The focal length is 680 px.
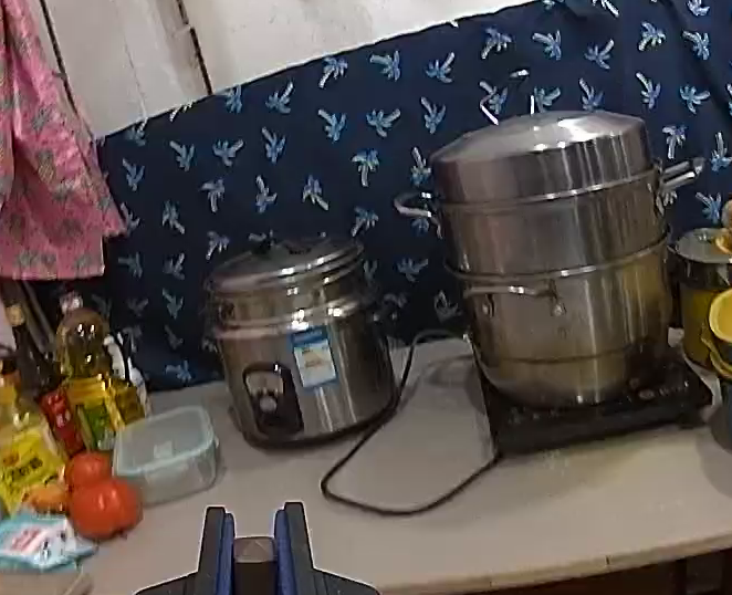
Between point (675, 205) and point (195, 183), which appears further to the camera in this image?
point (195, 183)

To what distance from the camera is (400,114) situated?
1.077 m

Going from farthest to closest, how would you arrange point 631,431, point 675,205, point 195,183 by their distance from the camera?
1. point 195,183
2. point 675,205
3. point 631,431

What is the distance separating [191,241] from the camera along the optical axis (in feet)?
3.911

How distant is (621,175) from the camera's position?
0.714 metres

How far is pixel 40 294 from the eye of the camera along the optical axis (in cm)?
120.2

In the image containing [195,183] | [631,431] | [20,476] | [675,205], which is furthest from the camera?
[195,183]

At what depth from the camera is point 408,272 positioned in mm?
1179

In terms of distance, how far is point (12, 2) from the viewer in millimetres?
983

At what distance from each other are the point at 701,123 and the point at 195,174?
84.6cm

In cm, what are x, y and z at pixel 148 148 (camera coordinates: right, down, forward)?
(-37.3, -26.7, 114.3)

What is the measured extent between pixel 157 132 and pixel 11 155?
258 mm

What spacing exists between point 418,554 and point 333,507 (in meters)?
0.156

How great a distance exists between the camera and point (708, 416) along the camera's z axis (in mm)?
777

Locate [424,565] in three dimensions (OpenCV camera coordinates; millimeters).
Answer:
(63, 262, 641)

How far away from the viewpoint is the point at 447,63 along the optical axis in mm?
1045

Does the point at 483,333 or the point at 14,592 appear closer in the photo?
the point at 14,592

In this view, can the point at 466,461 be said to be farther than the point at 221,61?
No

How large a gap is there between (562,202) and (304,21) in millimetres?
672

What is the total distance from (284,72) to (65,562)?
2.646 feet

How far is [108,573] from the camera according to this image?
72.1 cm

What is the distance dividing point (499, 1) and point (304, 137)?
0.430 meters

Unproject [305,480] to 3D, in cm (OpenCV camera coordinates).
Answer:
(-7.5, 23.4, 85.7)
